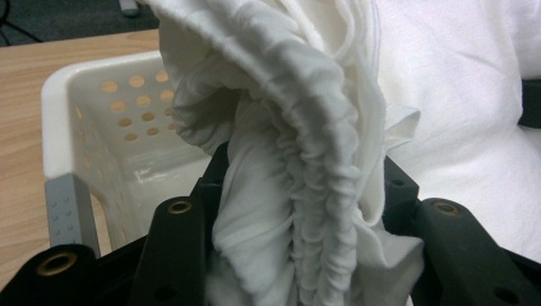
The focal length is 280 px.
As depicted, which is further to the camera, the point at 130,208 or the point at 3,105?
the point at 3,105

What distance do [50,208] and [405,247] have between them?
0.12 m

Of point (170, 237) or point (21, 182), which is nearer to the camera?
point (170, 237)

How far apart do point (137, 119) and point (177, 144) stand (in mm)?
40

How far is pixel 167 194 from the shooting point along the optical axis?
19.8 cm

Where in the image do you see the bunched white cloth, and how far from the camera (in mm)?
(306,126), 61 mm

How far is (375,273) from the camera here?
0.208 ft

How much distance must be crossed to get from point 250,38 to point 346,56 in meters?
0.02

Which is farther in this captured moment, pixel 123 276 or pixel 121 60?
pixel 121 60

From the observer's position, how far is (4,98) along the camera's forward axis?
0.726 ft

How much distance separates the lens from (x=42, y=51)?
0.25m

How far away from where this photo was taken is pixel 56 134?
0.398 feet

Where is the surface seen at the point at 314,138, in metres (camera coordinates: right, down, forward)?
(0.010, -0.003, 0.061)

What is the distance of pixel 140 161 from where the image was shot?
20.7 centimetres

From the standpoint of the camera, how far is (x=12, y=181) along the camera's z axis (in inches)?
7.37

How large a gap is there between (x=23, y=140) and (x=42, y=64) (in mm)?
85

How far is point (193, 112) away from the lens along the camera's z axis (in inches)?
3.66

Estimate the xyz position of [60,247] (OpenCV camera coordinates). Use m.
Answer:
(-0.047, 0.021, 0.061)
